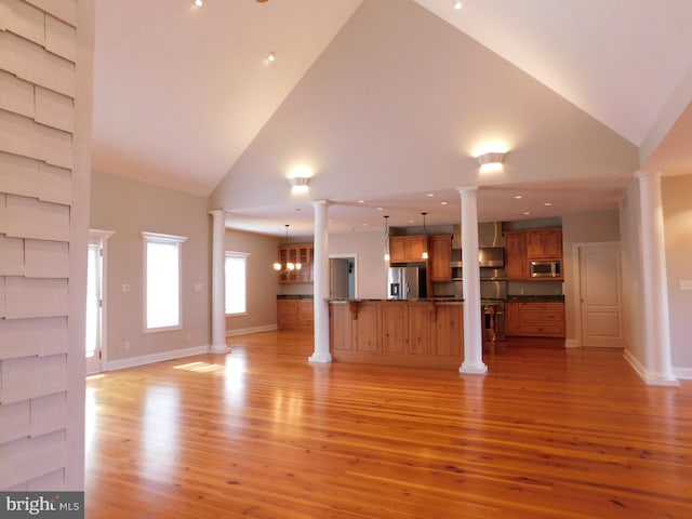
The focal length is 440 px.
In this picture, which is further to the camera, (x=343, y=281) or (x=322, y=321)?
(x=343, y=281)

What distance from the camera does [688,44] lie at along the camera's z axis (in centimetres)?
336

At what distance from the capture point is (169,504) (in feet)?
8.29

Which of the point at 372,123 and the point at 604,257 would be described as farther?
the point at 604,257

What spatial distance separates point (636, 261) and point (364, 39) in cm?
493

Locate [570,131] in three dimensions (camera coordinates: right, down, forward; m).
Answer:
(2.94, -1.68, 5.80)

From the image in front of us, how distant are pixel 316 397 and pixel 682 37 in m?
4.60

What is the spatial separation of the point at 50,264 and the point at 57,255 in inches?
1.4

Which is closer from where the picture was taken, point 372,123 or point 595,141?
point 595,141

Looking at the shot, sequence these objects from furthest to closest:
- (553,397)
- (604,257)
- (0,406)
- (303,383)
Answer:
1. (604,257)
2. (303,383)
3. (553,397)
4. (0,406)

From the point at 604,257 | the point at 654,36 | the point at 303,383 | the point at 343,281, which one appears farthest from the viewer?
the point at 343,281

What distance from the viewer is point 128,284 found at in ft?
23.2

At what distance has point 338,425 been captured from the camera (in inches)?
155

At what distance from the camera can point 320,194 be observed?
7422 mm

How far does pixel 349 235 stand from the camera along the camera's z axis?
468 inches

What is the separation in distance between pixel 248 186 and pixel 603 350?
23.5 ft

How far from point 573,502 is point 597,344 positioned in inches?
276

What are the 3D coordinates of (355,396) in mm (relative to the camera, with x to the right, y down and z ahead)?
(103, 1536, 4973)

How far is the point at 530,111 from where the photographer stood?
594 cm

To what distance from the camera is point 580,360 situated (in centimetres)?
705

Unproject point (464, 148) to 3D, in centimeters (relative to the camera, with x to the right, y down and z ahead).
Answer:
(171, -160, 639)

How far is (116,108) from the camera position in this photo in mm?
5906

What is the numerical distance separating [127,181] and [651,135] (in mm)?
7236
